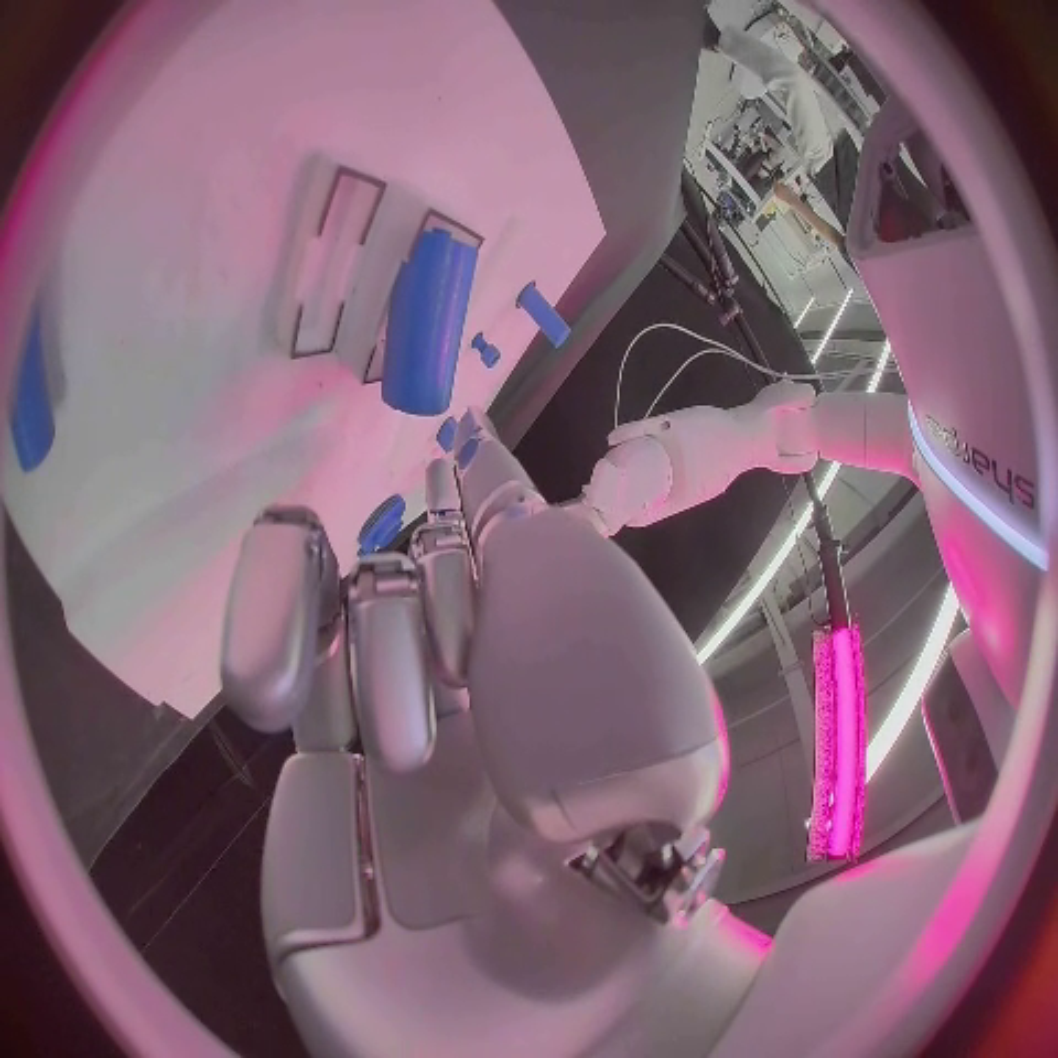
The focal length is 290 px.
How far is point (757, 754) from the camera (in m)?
1.777
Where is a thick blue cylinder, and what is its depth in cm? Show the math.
Location: (430, 292)
Edges: (409, 413), (442, 229)
Size in the image = sqrt((442 - 409)^2 + (413 - 229)^2) = 187 px
Actual size: about 6.1 cm
Distance from the camera = focal length * actual size / size in the image = 290 * 6.1 / 187 = 9.5 cm
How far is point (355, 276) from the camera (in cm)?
8.0
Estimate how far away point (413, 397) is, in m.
0.113
